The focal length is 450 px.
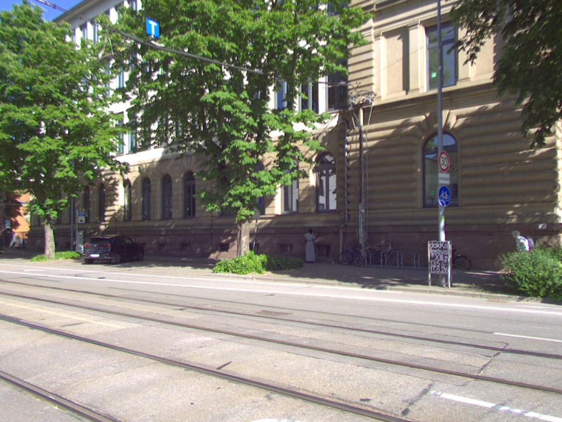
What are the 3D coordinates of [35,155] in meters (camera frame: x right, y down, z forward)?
(-13.91, -3.07, 25.26)

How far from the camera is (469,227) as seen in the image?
1769 cm

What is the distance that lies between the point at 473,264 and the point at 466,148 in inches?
173

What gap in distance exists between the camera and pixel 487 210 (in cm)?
1755

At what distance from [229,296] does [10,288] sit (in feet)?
23.3

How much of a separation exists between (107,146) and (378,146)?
50.1 ft

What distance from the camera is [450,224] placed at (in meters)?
18.2

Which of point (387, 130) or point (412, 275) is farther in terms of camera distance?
point (387, 130)

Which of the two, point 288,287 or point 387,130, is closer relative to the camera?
point 288,287

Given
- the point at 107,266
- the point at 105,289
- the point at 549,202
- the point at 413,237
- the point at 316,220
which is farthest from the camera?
the point at 107,266

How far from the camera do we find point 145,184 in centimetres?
3196

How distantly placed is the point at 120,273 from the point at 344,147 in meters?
11.6

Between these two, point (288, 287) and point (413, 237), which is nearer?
point (288, 287)

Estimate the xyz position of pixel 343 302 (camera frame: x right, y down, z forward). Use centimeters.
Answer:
(144, 204, 1044)

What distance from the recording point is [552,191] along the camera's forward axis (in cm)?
1631

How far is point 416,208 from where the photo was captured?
19.2 metres

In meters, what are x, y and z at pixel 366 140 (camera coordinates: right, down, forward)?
(3.83, -3.05, 20.58)

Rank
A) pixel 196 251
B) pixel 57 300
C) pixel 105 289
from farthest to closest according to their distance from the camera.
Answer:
pixel 196 251 > pixel 105 289 > pixel 57 300

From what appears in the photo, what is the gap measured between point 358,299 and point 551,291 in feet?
14.6

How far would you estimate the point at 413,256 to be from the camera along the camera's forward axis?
18992 mm

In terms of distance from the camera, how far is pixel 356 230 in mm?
20506

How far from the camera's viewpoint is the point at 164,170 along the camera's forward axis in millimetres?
29641

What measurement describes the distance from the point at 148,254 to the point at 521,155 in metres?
22.6
